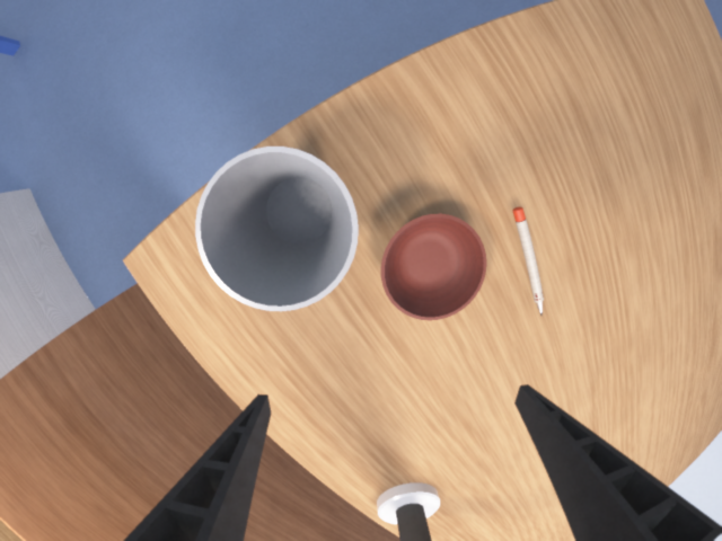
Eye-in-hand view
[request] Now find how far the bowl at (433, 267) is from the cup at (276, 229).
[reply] The cup at (276, 229) and the bowl at (433, 267) are 14.1 cm apart.
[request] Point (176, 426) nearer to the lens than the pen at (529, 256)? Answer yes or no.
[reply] No
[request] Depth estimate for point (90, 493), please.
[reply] By my estimate, point (90, 493) is 25.4 cm from the camera.
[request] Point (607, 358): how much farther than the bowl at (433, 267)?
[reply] Relative to the camera, point (607, 358) is deeper than the bowl at (433, 267) by 5.7 cm.
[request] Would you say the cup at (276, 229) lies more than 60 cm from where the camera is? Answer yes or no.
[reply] No
